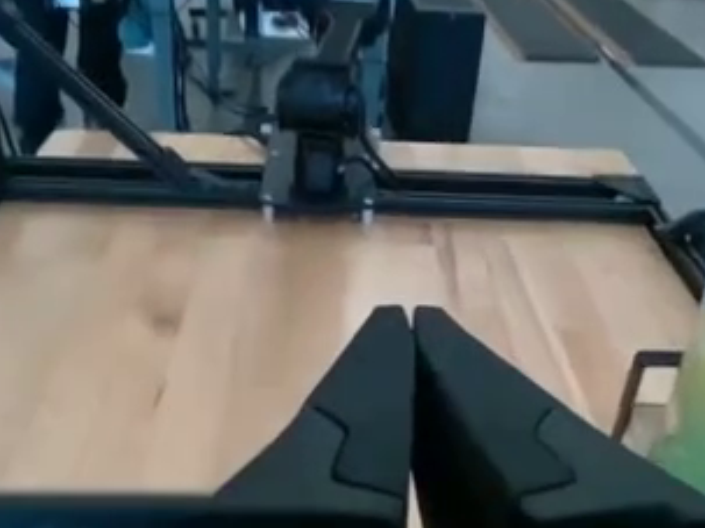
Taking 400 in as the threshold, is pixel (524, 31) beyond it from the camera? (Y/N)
N
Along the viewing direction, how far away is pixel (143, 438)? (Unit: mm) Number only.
548
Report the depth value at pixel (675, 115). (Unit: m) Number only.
3.377
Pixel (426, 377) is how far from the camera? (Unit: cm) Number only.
8.9
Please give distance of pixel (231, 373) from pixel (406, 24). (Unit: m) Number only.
2.138
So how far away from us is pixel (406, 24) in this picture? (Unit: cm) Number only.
252.9
